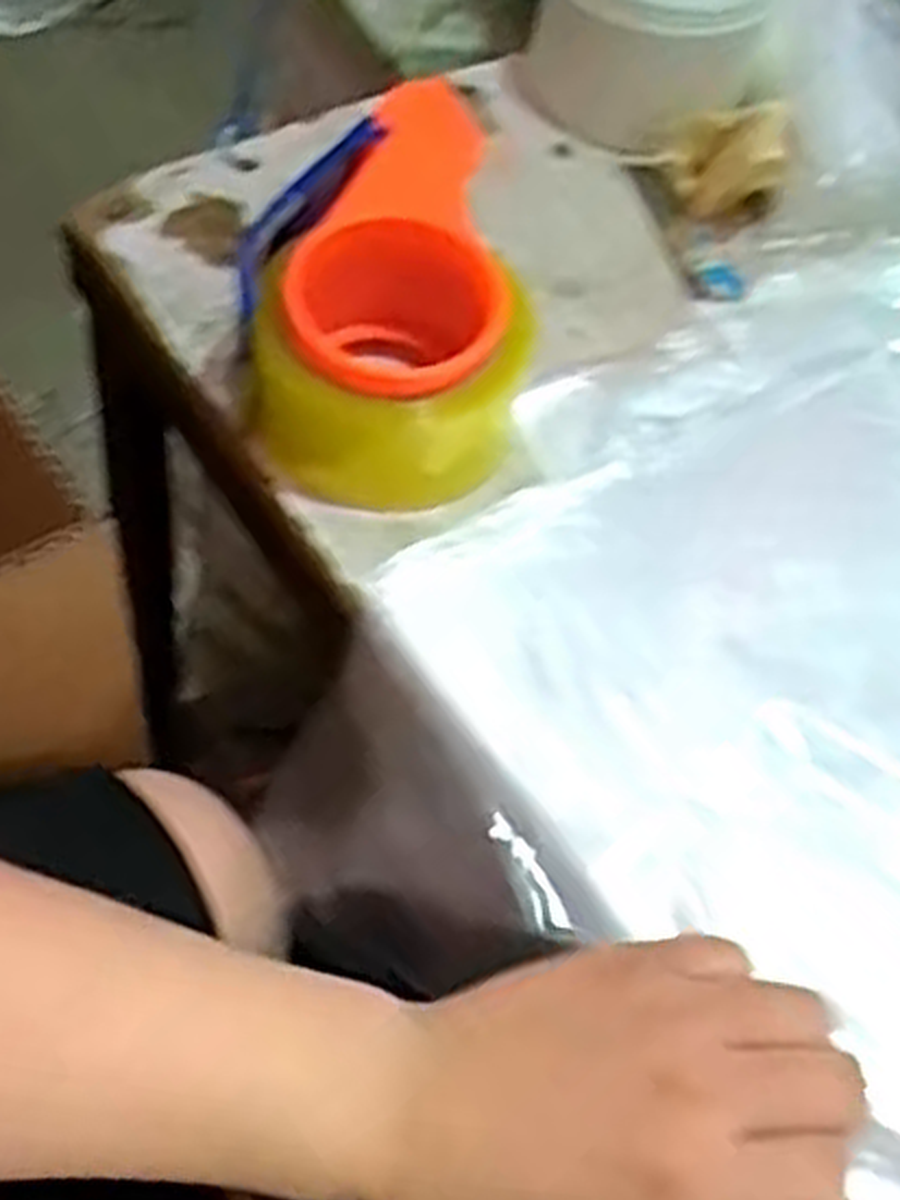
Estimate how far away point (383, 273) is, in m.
0.494
